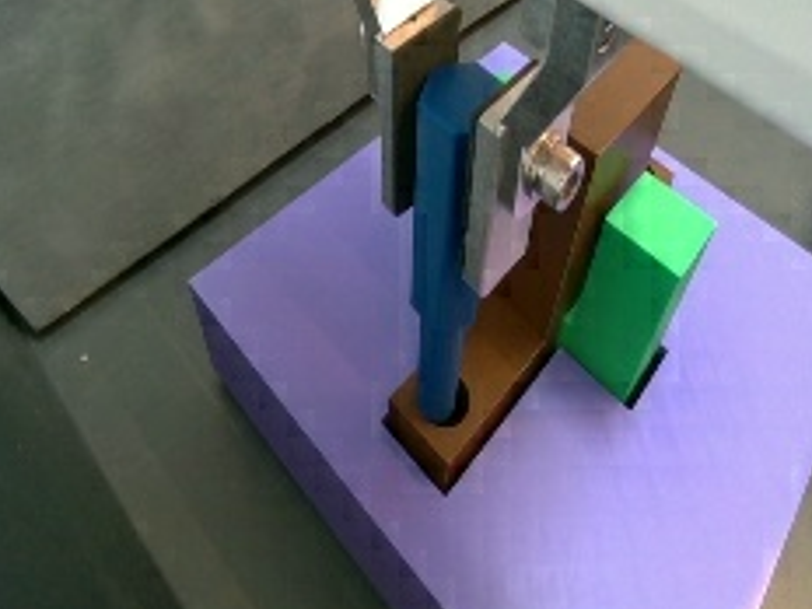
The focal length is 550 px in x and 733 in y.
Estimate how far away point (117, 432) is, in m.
0.263
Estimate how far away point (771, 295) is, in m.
0.257
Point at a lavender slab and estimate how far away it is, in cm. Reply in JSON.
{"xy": [593, 586], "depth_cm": 18.6}
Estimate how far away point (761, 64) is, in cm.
6.1
